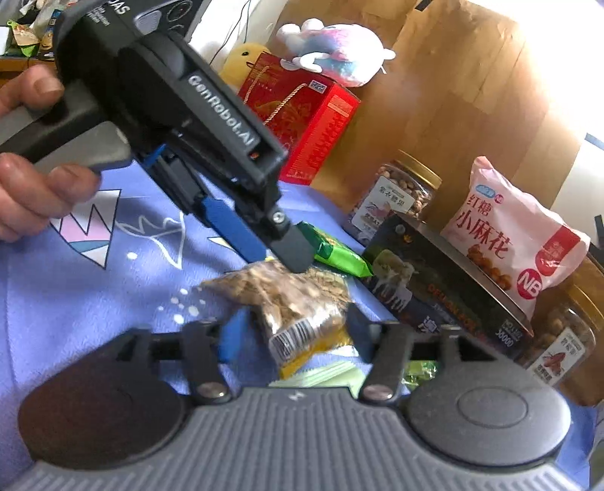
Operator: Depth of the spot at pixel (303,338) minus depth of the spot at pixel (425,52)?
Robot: -26.7 cm.
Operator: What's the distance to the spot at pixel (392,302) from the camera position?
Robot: 27.9 cm.
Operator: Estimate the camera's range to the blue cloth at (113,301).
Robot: 12.5 cm.
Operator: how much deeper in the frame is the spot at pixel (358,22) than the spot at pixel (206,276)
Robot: 28.5 cm.
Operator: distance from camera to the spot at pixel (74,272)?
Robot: 12.1 cm.
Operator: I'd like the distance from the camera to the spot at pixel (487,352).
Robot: 6.7 cm.
